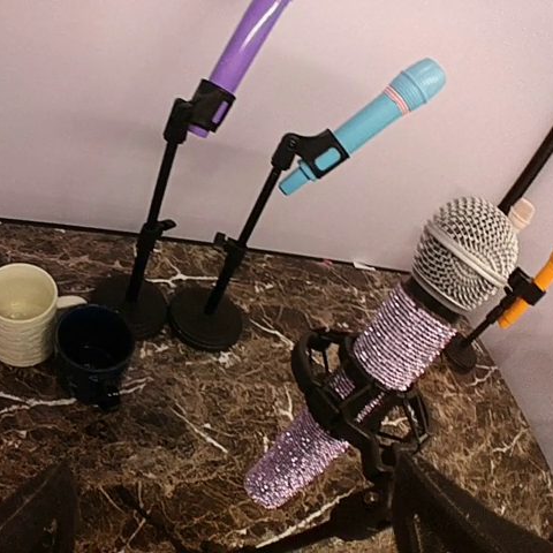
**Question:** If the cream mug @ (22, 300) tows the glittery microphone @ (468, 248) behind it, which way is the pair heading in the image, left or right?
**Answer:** Left.

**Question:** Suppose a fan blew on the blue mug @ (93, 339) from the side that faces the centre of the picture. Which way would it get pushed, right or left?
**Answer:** Left.

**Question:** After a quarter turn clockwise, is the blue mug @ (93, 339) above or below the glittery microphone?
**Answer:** Above.

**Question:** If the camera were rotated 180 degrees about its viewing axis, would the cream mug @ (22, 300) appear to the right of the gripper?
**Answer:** Yes.

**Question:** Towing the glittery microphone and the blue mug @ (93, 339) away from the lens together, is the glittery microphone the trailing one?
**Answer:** Yes.

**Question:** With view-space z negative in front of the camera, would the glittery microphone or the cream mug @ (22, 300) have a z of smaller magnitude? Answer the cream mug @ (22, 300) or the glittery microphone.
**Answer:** The glittery microphone.

